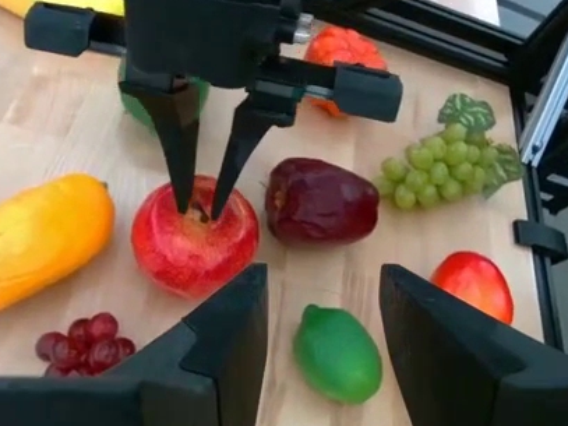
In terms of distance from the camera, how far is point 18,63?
0.36 m

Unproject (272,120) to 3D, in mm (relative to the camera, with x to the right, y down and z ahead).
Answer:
(-5, -45, 220)

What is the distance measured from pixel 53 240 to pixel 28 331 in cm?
6.4

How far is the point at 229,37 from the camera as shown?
15.7cm

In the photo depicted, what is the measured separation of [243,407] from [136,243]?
0.695ft

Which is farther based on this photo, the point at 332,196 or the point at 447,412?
the point at 332,196

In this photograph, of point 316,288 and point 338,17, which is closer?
point 316,288

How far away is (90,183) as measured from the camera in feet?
0.94

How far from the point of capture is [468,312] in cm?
7.8

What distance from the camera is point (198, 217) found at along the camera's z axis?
0.27 metres

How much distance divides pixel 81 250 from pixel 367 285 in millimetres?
210

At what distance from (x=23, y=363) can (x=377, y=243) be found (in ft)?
0.88

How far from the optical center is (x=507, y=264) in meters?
0.41

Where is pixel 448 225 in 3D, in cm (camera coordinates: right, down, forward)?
(14.8, 1.1, 40.7)

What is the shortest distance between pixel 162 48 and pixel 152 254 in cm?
13.3

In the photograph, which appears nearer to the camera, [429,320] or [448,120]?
[429,320]

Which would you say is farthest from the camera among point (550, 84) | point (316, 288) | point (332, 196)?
point (550, 84)

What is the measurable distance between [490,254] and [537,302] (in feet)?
0.19

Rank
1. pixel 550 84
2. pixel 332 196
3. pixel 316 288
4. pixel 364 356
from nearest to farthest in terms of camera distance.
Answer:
pixel 364 356
pixel 332 196
pixel 316 288
pixel 550 84

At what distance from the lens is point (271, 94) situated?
0.22 meters

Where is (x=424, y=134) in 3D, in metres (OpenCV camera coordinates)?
(0.141, -0.078, 0.451)

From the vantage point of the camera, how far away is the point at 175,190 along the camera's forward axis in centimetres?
25.4

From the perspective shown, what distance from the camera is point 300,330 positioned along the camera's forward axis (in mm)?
302
